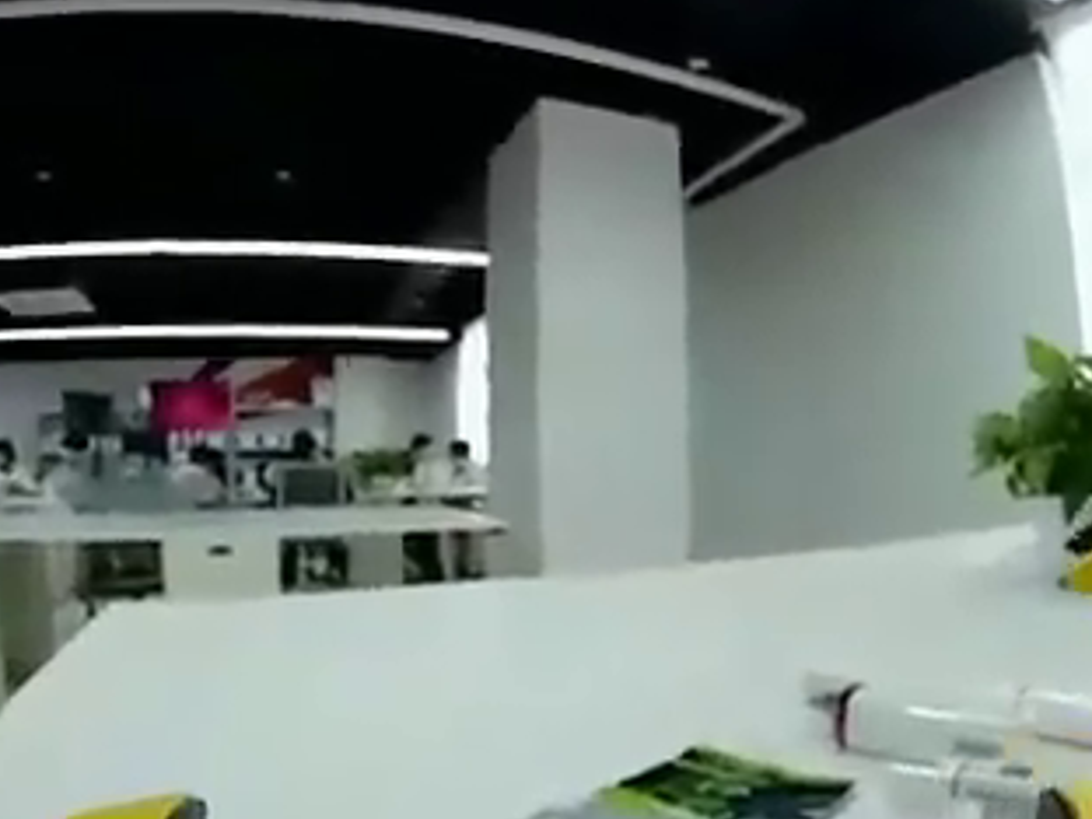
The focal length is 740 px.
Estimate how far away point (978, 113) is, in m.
2.50
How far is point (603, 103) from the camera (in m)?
3.27
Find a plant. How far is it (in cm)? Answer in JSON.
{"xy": [1079, 439], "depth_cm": 93.9}
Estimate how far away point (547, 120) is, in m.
3.00
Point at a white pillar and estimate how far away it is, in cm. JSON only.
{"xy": [582, 187], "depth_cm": 305.6}
